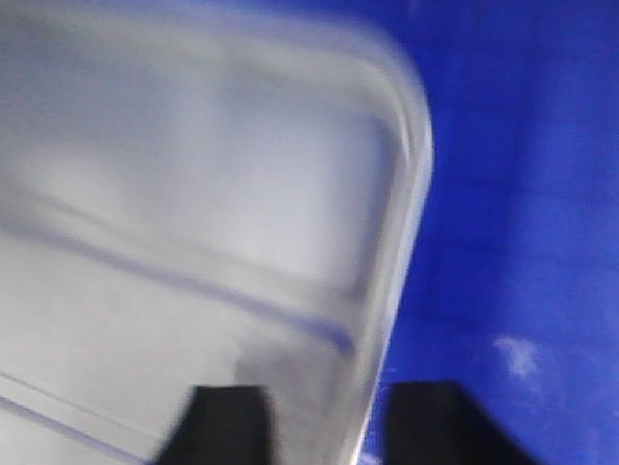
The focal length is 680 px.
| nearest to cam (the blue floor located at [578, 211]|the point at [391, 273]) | the point at [391, 273] |
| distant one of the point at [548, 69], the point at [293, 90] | the point at [548, 69] |
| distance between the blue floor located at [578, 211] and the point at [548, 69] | 6 centimeters |
